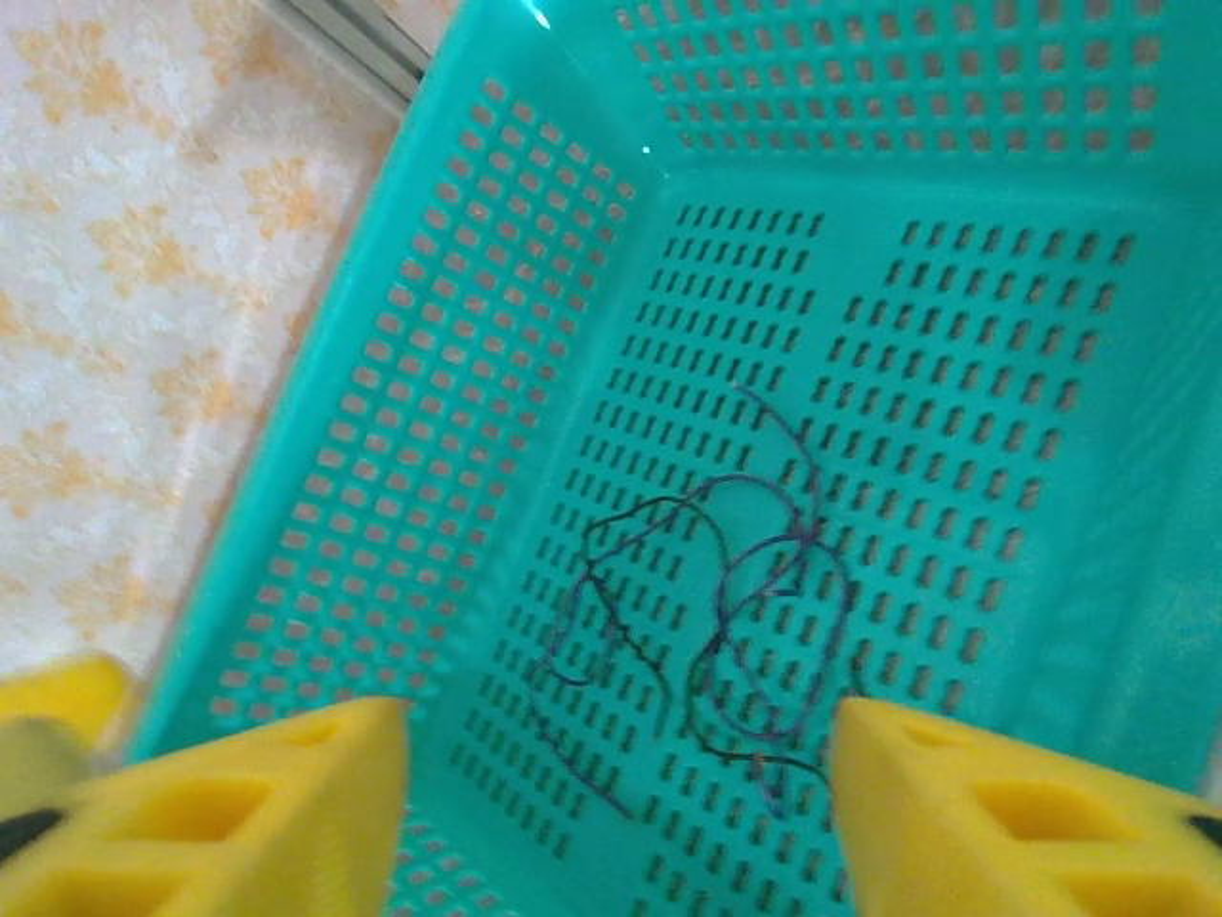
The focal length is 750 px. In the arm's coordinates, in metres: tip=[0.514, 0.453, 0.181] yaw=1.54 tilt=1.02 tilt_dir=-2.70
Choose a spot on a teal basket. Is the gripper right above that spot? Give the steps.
Teal basket: at (927, 224)
Where the gripper would land: (942, 753)
Error right in the image ~ 0.025 m (as if seen from straight overhead; perspective puts the point's pixel left of the landing spot)
Error up in the image ~ 0.163 m
Image right, in the arm's axes = (cos(yaw), sin(yaw)) = (cos(1.54), sin(1.54)) = (0.031, 1.000)
Image up, in the arm's axes = (-sin(yaw), cos(yaw)) = (-1.000, 0.031)
Move = error right * image right + error up * image up = 0.025 * (0.031, 1.000) + 0.163 * (-1.000, 0.031) = (-0.162, 0.030) m
Goal = tip + move = (0.514, 0.453) + (-0.162, 0.030) = (0.352, 0.483) m
Distance to move = sqrt((-0.162)**2 + 0.030**2) = 0.165 m
Lined up (within 0.02 m)? 0.165 >= 0.02, so no
